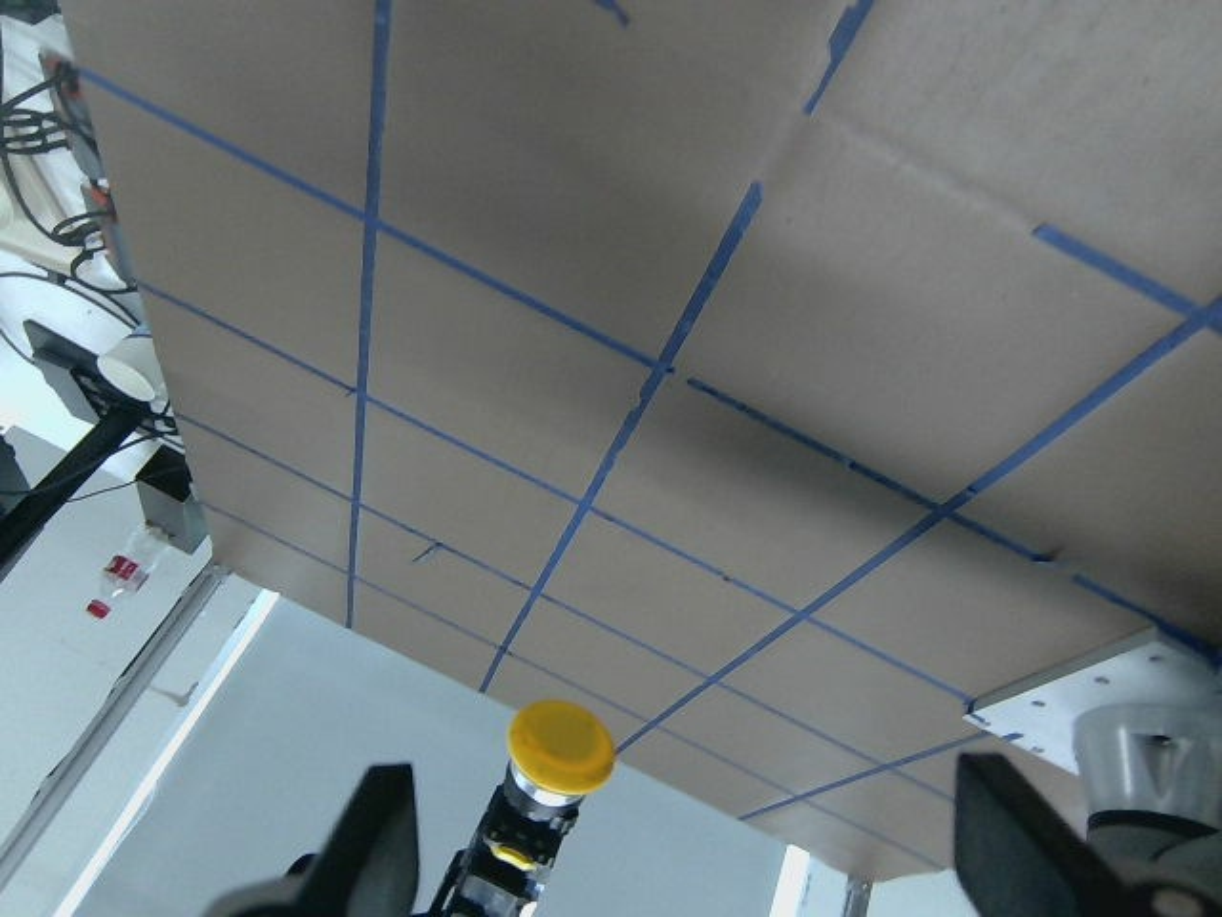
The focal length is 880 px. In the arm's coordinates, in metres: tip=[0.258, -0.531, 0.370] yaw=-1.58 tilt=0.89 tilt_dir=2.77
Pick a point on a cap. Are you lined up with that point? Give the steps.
Cap: at (562, 749)
Where the gripper would land if lowered vertically: above the picture
Gap right in the picture ≈ -0.068 m
Gap up in the picture ≈ -0.221 m
Picture right, in the arm's axes = (cos(yaw), sin(yaw)) = (cos(-1.58), sin(-1.58)) = (-0.009, -1.000)
Picture up, in the arm's axes = (-sin(yaw), cos(yaw)) = (1.000, -0.009)
Move = gap right · picture right + gap up · picture up = -0.068 · (-0.009, -1.000) + (-0.221) · (1.000, -0.009) = (-0.220, 0.070) m
Goal = tip + move = (0.258, -0.531) + (-0.220, 0.070) = (0.038, -0.461) m
Length of the move = √((-0.220)² + 0.070²) = 0.231 m
Lined up (within 0.02 m)? 0.231 ≥ 0.02, so no
